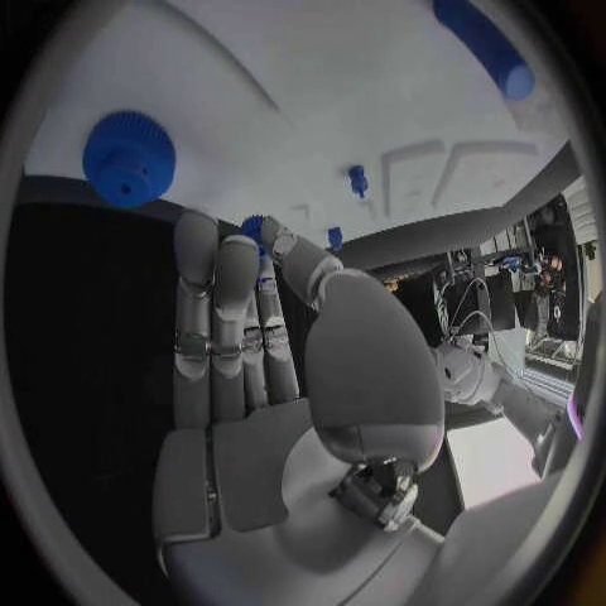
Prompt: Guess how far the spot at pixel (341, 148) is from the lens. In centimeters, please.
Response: 9.9 centimeters

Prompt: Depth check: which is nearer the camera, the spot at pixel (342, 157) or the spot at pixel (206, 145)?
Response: The spot at pixel (206, 145)

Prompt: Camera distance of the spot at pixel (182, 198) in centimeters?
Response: 11.3 centimeters

